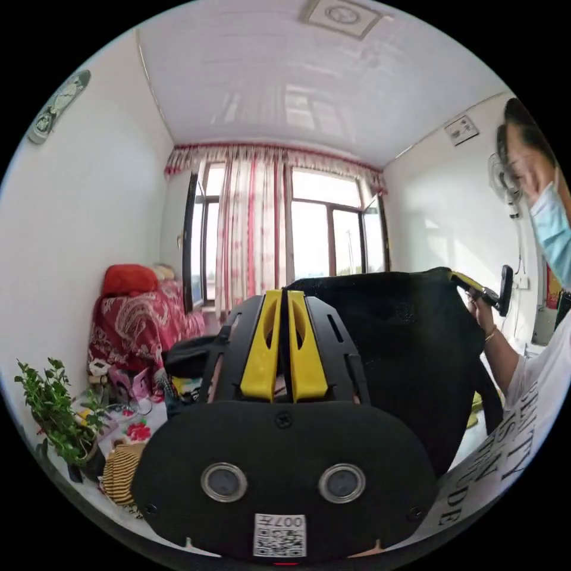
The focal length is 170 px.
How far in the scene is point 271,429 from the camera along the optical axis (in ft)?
0.139

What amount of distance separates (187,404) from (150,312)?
66.4 cm

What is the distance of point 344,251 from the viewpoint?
2.368 m

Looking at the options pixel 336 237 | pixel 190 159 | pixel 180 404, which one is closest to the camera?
pixel 180 404

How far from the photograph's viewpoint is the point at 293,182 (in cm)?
209.4

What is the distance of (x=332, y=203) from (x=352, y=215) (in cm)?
39.8

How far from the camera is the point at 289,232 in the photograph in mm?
2067

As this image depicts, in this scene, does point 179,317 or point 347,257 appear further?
point 347,257

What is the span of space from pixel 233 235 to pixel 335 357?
1.989 m

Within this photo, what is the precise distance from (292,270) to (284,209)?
2.602 feet

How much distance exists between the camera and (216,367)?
0.066 m

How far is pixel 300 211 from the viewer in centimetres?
217.8

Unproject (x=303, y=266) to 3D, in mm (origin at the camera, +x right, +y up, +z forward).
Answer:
(218, 315, 2201)

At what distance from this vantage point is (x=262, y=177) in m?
1.857

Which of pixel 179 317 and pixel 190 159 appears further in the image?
pixel 190 159

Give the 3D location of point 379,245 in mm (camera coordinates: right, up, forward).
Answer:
(1328, 625, 2128)

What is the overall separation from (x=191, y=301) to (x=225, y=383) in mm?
1637

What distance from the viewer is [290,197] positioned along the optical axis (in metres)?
2.043

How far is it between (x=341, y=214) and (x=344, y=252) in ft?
1.988

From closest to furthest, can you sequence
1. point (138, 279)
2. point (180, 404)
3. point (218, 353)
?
point (218, 353) < point (180, 404) < point (138, 279)

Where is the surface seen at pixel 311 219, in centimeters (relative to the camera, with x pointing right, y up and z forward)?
(34.8, 99.3, 222.1)

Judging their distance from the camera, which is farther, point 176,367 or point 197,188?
point 197,188

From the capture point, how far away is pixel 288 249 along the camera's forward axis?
2074 millimetres
